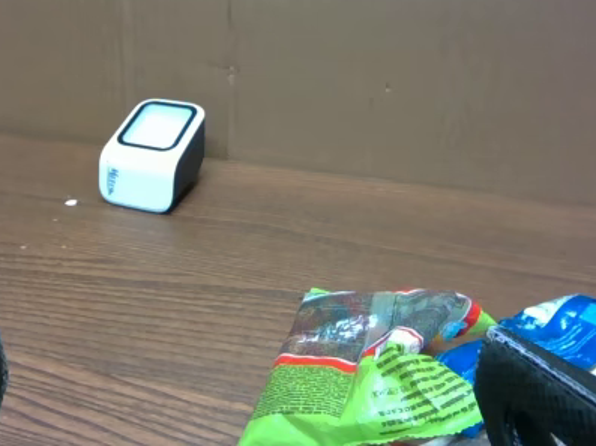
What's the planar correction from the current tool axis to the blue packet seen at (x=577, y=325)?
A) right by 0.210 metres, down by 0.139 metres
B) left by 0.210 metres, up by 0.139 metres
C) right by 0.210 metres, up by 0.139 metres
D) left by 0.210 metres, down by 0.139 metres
A
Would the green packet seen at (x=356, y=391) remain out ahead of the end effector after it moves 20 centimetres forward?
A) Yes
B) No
B
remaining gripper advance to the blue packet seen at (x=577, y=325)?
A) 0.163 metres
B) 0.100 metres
A
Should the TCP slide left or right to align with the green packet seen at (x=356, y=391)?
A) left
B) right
B
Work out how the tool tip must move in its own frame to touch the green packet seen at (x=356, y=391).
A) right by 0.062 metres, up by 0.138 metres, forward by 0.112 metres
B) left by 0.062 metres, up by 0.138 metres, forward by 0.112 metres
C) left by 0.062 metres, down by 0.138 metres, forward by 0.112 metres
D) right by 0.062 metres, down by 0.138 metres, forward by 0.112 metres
D
